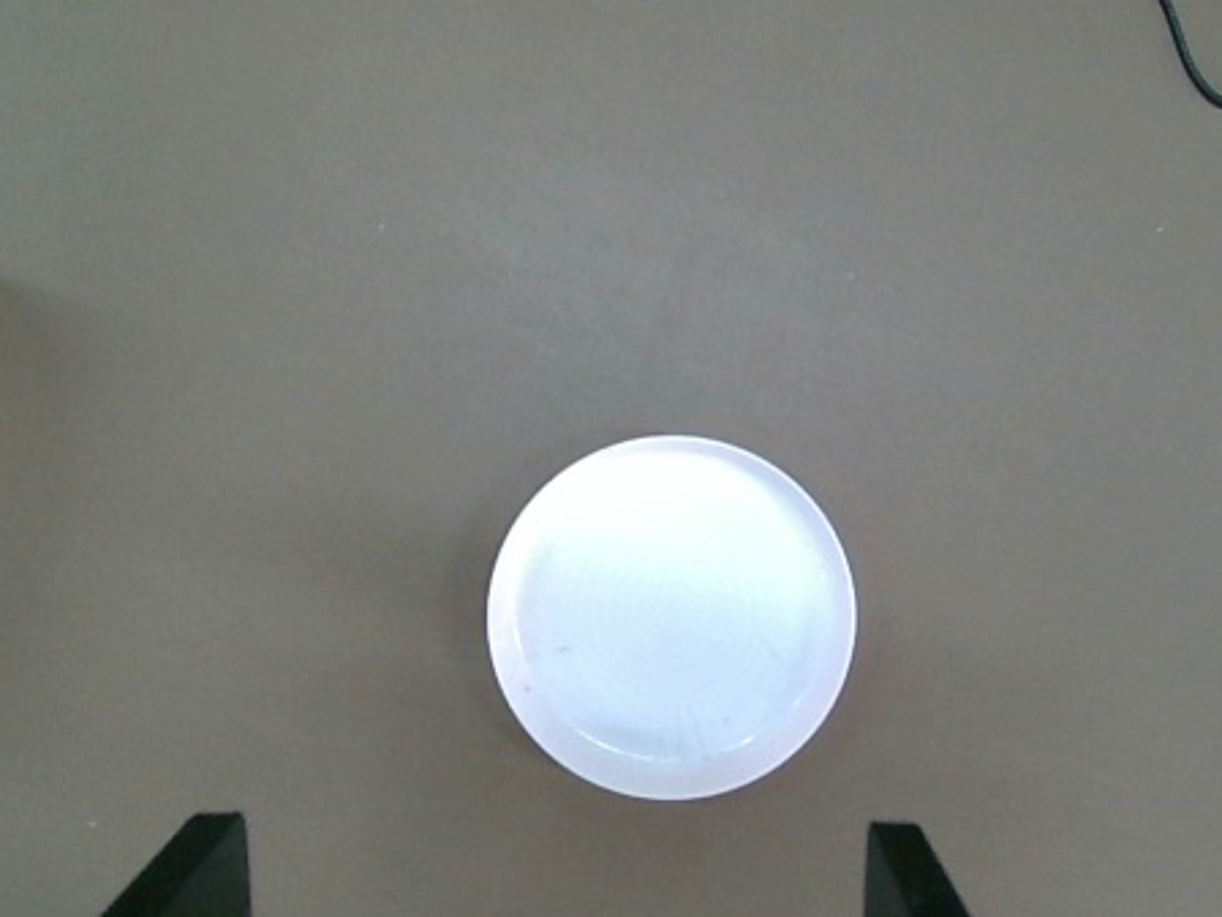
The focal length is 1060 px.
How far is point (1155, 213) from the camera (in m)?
0.537
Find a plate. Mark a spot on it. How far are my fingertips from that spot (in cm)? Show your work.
Where the fingertips would meet: pixel (566, 847), depth ≈ 16.4 cm
Plate: pixel (673, 610), depth ≈ 54.1 cm
Forward = object depth − fingertip depth = 54.1 − 16.4 = 37.7 cm
Right of the fingertips ≈ 3.0 cm
Down from the fingertips ≈ 1.5 cm
Distance = √(forward² + right² + down²) = √(37.7² + 3.0² + 1.5²) = 37.8 cm
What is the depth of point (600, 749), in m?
0.548
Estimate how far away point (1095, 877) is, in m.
0.556
